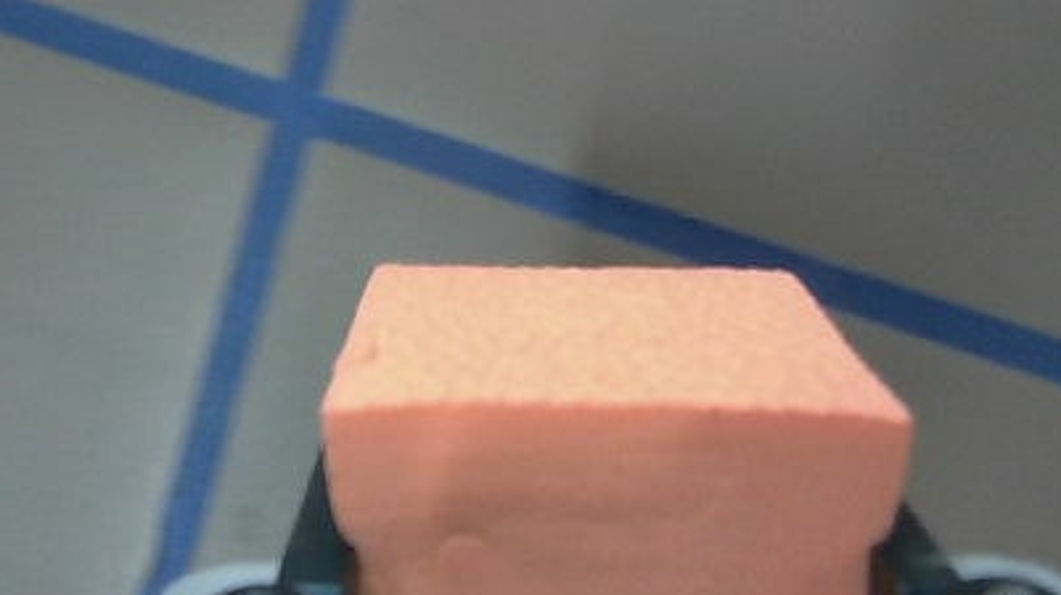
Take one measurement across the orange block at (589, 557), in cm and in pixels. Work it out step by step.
Physical size ≈ 5.4 cm
Edges: (358, 554), (866, 561)
Apparent size = √((866 - 358)² + (561 - 554)²) = 508 px
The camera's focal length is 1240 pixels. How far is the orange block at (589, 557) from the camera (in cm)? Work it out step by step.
Distance from the camera = focal length × physical size / apparent size = 1240 × 5.4 / 508 = 13.2 cm
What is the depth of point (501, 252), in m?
0.279
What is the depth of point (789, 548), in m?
0.131
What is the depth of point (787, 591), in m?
0.131
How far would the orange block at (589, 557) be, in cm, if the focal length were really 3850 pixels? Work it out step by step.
Distance from the camera = focal length × physical size / apparent size = 3850 × 5.4 / 508 = 40.9 cm
